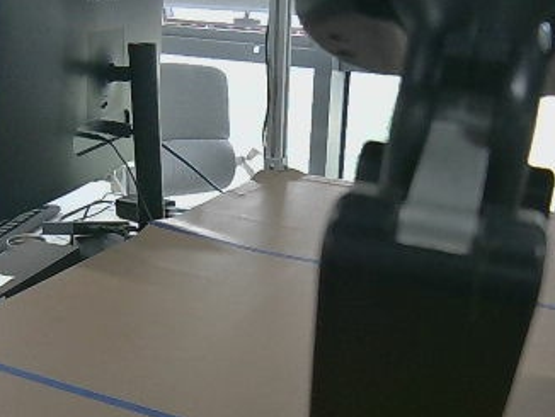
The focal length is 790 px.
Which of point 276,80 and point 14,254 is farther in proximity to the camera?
point 276,80

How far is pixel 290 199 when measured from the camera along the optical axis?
1.24 meters

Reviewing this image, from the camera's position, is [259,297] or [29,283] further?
[29,283]

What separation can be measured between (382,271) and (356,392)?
2.8 centimetres

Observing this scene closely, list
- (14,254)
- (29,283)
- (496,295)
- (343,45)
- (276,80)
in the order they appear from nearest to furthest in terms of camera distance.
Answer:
(496,295) → (343,45) → (29,283) → (14,254) → (276,80)

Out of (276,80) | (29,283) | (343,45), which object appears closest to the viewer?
(343,45)

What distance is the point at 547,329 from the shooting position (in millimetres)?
829

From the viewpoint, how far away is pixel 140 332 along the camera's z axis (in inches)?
30.71

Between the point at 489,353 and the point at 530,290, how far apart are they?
1.4 centimetres

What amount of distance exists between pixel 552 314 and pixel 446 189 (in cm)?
78.5

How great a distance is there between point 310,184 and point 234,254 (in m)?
0.35

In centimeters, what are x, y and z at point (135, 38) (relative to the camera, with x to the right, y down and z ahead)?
(-20.4, -24.2, 116.5)

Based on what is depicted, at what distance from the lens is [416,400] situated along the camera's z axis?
0.15 meters

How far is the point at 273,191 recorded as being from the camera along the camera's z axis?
128.1 cm

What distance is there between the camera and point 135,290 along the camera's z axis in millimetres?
880

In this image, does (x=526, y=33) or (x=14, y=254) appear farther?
(x=14, y=254)

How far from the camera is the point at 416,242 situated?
13.7cm

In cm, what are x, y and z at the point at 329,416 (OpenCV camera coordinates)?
(1.0, 4.2, 15.5)

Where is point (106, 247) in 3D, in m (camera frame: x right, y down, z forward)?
(-0.231, 0.053, 1.072)

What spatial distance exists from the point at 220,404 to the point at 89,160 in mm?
526

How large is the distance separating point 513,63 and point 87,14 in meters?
0.95

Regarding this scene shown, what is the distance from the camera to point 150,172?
113.1cm

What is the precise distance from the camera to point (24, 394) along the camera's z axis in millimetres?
662
